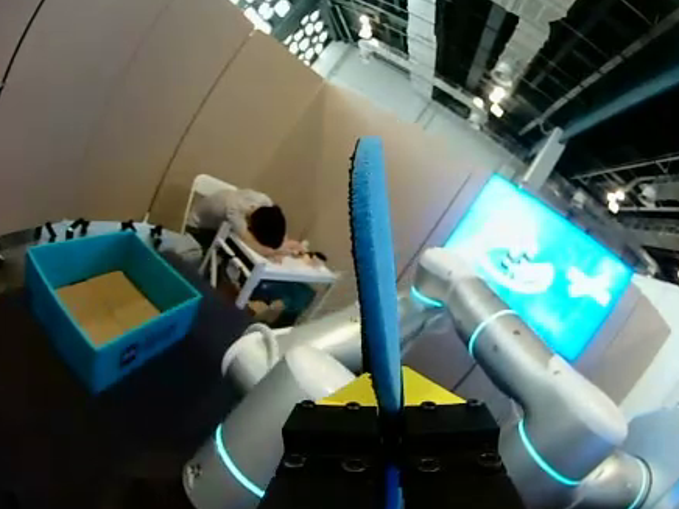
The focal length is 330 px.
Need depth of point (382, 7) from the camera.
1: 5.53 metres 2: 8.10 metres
1
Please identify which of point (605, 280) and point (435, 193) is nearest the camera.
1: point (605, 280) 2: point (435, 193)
1
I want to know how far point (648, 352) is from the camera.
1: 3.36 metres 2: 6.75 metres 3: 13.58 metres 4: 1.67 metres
4
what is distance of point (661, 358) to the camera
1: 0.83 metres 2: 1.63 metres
2
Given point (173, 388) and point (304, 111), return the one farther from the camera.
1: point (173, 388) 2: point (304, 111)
2
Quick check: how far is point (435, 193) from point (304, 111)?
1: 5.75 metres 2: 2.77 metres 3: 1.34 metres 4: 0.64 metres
3
